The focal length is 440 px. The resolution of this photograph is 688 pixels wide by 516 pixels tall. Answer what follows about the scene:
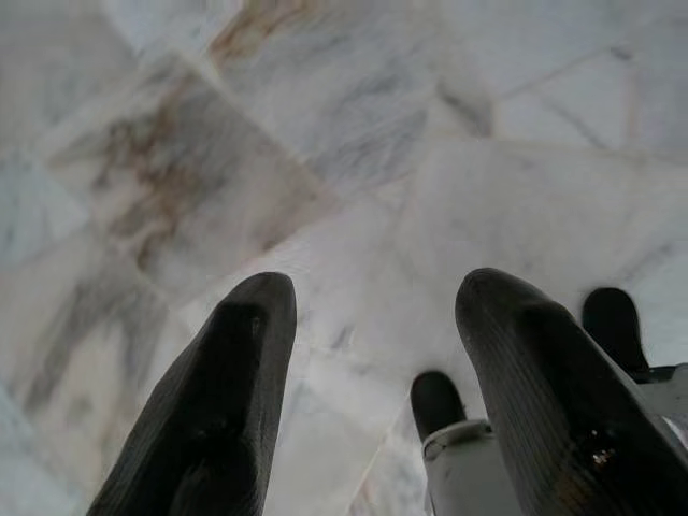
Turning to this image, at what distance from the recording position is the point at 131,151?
808 mm

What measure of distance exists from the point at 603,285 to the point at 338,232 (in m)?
0.402

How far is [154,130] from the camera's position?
2.638ft

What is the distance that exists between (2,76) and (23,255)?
0.370m

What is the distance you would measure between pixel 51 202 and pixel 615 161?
987mm

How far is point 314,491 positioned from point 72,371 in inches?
18.22

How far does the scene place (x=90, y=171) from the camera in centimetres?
82.1

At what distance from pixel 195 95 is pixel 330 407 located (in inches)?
23.59

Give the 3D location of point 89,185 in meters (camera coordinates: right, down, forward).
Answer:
(-0.484, -0.139, 0.817)

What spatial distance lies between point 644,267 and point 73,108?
1.034m

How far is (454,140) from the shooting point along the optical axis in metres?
0.696

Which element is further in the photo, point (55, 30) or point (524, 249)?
point (55, 30)

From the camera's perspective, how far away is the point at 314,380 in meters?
0.678

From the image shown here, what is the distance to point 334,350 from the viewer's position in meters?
0.679

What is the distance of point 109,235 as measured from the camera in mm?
785

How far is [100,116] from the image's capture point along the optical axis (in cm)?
83.4

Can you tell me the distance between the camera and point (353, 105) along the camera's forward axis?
72.7cm

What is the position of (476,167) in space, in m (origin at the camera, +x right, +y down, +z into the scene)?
(0.203, -0.145, 0.686)

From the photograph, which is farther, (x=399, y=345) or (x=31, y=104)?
(x=31, y=104)

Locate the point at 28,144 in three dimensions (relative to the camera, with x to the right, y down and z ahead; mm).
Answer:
(-626, -226, 853)

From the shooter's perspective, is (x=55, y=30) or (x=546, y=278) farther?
(x=55, y=30)
